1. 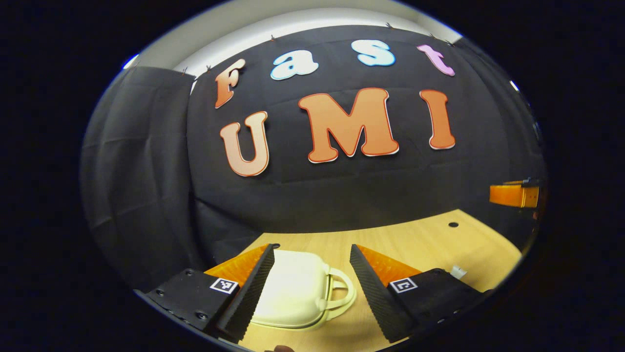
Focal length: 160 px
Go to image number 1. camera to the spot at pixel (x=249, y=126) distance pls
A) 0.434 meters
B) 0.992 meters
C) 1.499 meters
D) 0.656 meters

D)

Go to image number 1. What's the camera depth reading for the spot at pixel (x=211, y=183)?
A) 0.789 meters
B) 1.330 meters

A)

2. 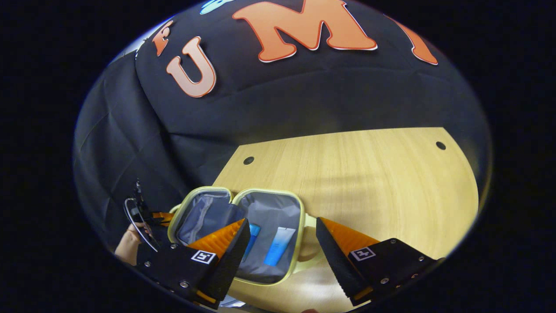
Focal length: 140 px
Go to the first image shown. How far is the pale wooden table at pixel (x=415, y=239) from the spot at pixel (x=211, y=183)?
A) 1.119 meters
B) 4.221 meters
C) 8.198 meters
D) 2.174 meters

A)

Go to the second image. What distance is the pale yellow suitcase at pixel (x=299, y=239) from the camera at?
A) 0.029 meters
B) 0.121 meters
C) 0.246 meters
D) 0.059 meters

C)

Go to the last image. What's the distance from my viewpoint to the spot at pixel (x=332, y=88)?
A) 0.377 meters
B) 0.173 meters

A)

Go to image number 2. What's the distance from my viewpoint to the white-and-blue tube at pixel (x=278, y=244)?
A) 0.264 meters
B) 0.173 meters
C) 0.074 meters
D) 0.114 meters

A)

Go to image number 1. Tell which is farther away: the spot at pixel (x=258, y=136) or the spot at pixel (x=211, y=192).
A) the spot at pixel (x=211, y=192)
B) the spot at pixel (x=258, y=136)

A)

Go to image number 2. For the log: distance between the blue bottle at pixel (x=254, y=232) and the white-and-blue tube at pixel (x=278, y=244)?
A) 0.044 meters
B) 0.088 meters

B)

